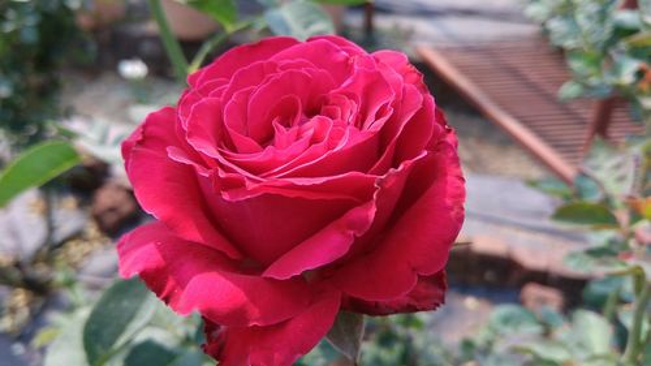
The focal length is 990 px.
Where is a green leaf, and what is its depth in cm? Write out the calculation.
Position in the image: (116, 319)
Opposite edges: (87, 360), (142, 284)
Size in pixels = sqrt((142 - 87)^2 + (360 - 284)^2) = 94 px
Real size ≈ 3.3 cm
Distance from the camera = focal length * real size / size in pixels = 990 * 3.3 / 94 = 34.8 cm
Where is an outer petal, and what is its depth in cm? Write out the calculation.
Position in the image: (206, 280)
Opposite edges: (117, 246), (297, 314)
Size in pixels = sqrt((297 - 117)^2 + (314 - 246)^2) = 192 px
Real size ≈ 5.2 cm
Distance from the camera = focal length * real size / size in pixels = 990 * 5.2 / 192 = 26.8 cm
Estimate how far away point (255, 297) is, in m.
0.263
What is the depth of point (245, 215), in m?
0.272
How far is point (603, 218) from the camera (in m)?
0.410
